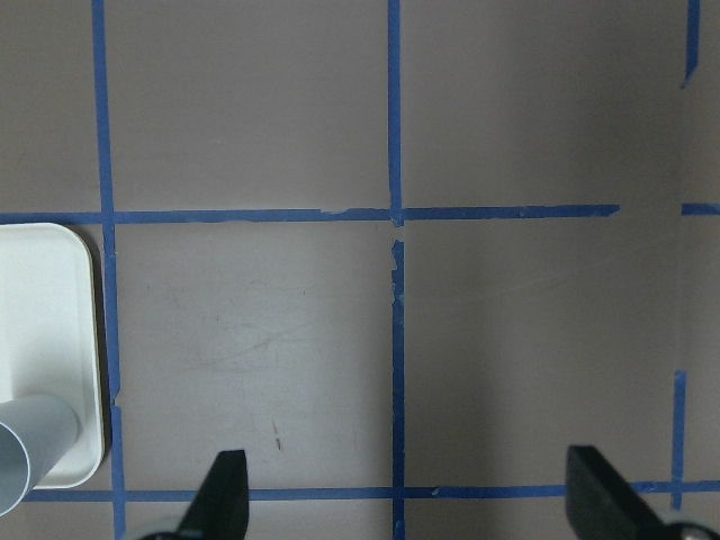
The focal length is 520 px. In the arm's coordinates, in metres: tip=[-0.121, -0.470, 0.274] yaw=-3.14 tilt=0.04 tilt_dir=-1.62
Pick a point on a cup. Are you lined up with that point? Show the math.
Cup: pixel (38, 424)
Spot straight below the gripper: (377, 318)
Gap right in the image ≈ -0.258 m
Gap up in the image ≈ -0.072 m
Image right, in the arm's axes = (cos(yaw), sin(yaw)) = (cos(-3.14), sin(-3.14)) = (-1.000, -0.002)
Image up, in the arm's axes = (-sin(yaw), cos(yaw)) = (0.002, -1.000)
Move = gap right × image right + gap up × image up = -0.258 × (-1.000, -0.002) + (-0.072) × (0.002, -1.000) = (0.258, 0.073) m
Target = tip + move = (-0.121, -0.470) + (0.258, 0.073) = (0.137, -0.397) m
Distance to move = √(0.258² + 0.073²) = 0.268 m
Lined up (within 0.02 m)? 0.268 ≥ 0.02, so no
